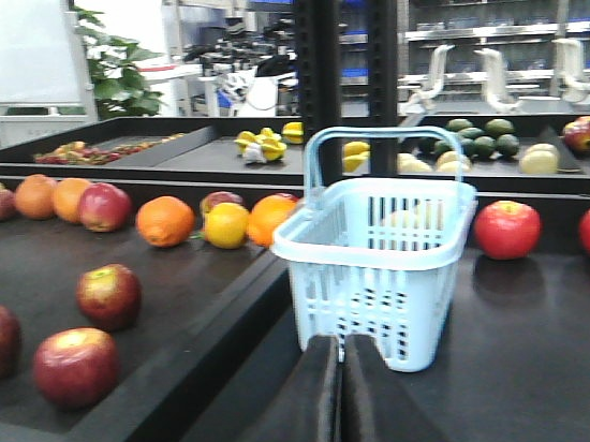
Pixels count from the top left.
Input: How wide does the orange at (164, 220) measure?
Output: Around 10.0 centimetres, I'd say.
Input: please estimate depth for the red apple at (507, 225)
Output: 79.5 centimetres.
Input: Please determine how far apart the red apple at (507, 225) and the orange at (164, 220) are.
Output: Straight line: 57.6 centimetres.
